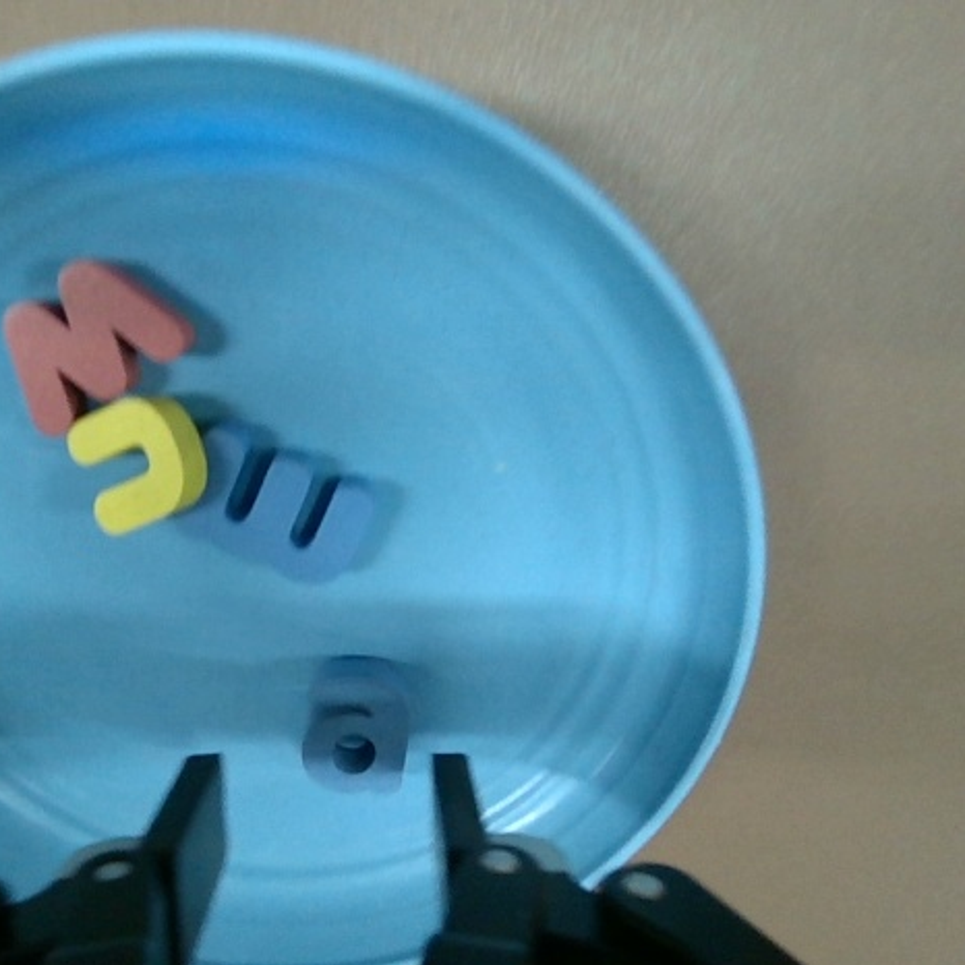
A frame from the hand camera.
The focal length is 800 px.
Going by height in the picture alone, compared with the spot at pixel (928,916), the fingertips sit higher.
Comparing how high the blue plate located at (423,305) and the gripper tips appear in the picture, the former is higher.
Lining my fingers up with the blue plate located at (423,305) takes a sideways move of 19 mm to the right.
